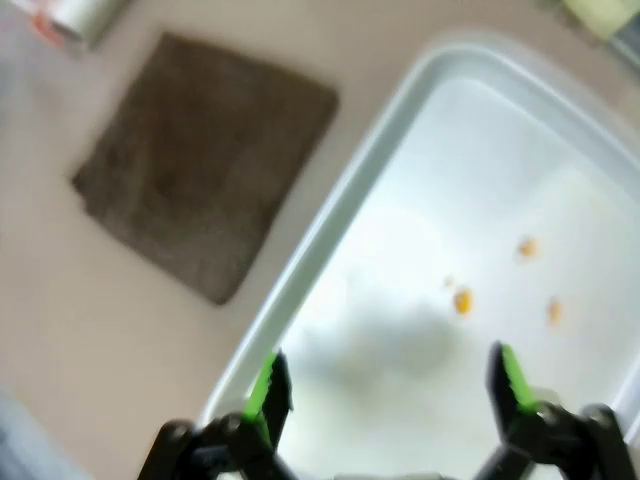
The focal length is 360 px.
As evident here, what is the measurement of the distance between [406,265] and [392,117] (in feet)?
0.304

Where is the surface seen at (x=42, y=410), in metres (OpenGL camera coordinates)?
(-0.260, -0.153, -0.255)

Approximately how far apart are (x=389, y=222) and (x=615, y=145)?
7.63 inches

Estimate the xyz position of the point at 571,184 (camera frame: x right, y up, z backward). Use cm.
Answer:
(18.6, 4.8, -21.6)

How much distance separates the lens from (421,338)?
0.221 meters

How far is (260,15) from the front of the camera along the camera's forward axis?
9.87 inches

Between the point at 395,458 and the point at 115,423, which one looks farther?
the point at 115,423

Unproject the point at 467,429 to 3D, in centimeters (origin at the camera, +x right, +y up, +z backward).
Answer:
(10.4, -12.2, -21.4)

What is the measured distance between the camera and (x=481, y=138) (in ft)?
0.741

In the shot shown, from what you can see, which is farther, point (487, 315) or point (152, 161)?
point (152, 161)

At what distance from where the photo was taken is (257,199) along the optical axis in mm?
234

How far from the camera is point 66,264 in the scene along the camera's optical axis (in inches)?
9.98

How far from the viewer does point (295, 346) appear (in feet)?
0.753

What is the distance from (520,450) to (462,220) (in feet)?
0.574

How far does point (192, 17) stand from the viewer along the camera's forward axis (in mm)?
257

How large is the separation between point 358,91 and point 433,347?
180mm

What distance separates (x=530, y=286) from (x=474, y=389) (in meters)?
0.078

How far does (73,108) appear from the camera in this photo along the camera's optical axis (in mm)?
263

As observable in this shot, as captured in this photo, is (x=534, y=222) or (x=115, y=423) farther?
(x=115, y=423)

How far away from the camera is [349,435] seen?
0.223 m

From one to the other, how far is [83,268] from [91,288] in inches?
0.71
